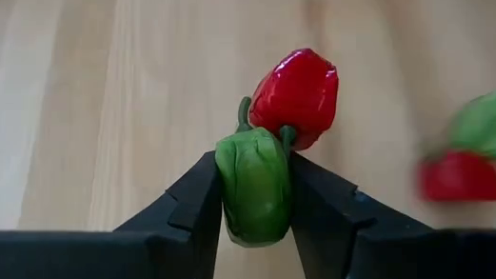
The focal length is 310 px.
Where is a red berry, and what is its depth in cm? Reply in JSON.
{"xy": [459, 177], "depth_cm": 13.4}
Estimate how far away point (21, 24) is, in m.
0.246
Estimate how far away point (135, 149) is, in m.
0.190
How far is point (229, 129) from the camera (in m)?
0.184
